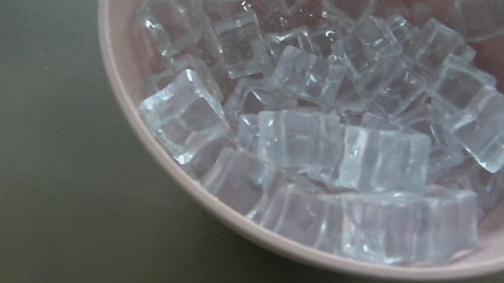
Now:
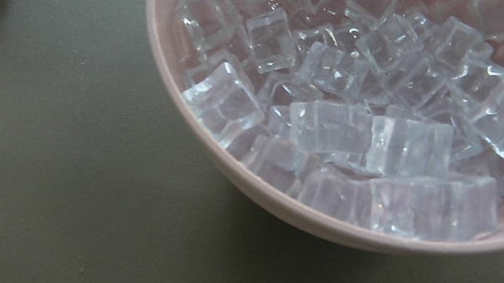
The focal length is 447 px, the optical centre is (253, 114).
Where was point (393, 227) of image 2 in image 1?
[365, 248]
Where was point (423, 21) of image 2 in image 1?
[403, 23]
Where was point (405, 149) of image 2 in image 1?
[379, 162]
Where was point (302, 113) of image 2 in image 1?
[270, 123]
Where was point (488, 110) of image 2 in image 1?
[469, 118]
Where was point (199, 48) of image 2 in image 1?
[164, 52]
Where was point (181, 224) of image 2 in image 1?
[149, 239]
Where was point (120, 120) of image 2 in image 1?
[86, 128]
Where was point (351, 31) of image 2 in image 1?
[328, 33]
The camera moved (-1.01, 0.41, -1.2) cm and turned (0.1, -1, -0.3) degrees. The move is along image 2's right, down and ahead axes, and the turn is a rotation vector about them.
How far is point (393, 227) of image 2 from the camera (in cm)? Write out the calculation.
In image 1: (365, 248)
Lens distortion: small
With the camera's turn undone = (365, 248) rotated by (-0.1, 1, 0.3) degrees = (373, 250)
Shift in y = 250 - 227 = 23 px
Pixels from centre = 250 - 114 = 136 px
Depth = (focal length * move down - pixels from centre * move ahead) / shift = (447 * 0.41 - 136 * (-1.2)) / 23 = (183.27 - (-163.2)) / 23 = 346.47 / 23 = 15.1 cm
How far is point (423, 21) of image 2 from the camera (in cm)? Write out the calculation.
In image 1: (403, 23)
Lens distortion: small
With the camera's turn undone = (403, 23) rotated by (-0.1, 1, 0.3) degrees = (412, 24)
Shift in x = 412 - 423 = -11 px
Pixels from centre = 412 - 253 = 159 px
Depth = (focal length * move right - pixels from centre * move ahead) / shift = (447 * (-1.01) - 159 * (-1.2)) / (-11) = (-451.47 - (-190.8)) / (-11) = -260.67 / (-11) = 23.7 cm
